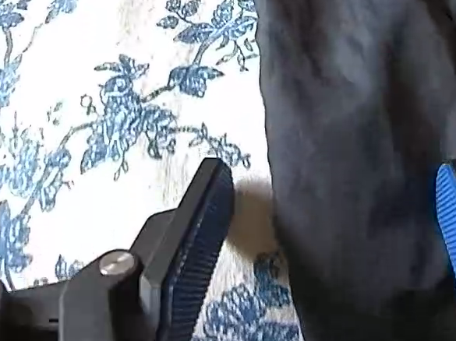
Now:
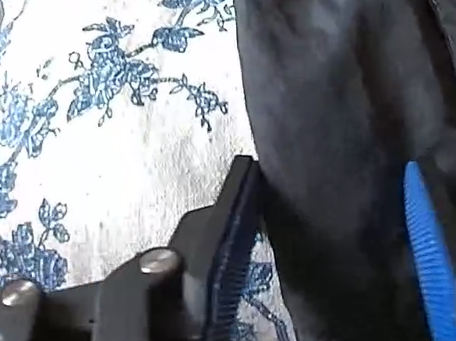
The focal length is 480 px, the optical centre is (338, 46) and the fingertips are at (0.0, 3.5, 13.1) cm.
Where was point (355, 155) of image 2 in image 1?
[386, 218]
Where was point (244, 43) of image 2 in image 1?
[267, 89]
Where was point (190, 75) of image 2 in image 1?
[210, 126]
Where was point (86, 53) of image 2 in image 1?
[99, 96]
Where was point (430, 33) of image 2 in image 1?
out of view
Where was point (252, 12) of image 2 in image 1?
[276, 53]
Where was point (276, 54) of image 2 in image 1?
[302, 106]
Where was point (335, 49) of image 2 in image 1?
[364, 97]
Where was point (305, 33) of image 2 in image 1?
[332, 79]
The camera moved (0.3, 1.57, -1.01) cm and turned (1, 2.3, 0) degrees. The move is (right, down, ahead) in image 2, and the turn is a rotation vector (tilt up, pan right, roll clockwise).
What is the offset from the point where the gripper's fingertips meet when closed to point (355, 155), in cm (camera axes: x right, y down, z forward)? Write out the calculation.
In image 1: (386, 218)
Lens distortion: too large to triangulate
Depth ~ 12.1 cm
Right of the camera = (x - centre x) * depth / focal length = (355 - 338) * 12.1 / 480 = 0.4 cm
Down from the camera = (y - centre y) * depth / focal length = (155 - 46) * 12.1 / 480 = 2.7 cm
From the fingertips = (right, down, depth) - fingertips = (0.4, 2.7, 12.1) - (0.0, 3.5, 13.1) = (0.4, -0.8, -1.0) cm
If I closed now, would that point be between the fingertips? yes
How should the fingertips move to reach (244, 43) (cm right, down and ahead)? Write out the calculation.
In image 1: (267, 89)
Lens distortion: small
With the camera's turn undone = (267, 89) rotated by (-1, -2.3, 0) degrees = (247, 98)
Shift in y = 98 - 43 = 55 px
Pixels from centre = 98 - 46 = 52 px
Depth = (focal length * move down - pixels from centre * move ahead) / shift = (480 * 1.57 - 52 * (-1.01)) / 55 = (753.6 - (-52.52)) / 55 = 806.12 / 55 = 14.7 cm
Right of the camera = (x - centre x) * depth / focal length = (244 - 338) * 14.7 / 480 = -2.9 cm
Down from the camera = (y - centre y) * depth / focal length = (43 - 46) * 14.7 / 480 = -0.1 cm
From the fingertips = (right, down, depth) - fingertips = (-2.9, -0.1, 14.7) - (0.0, 3.5, 13.1) = (-2.9, -3.6, 1.6) cm
If I closed now, would that point be between the fingertips? no
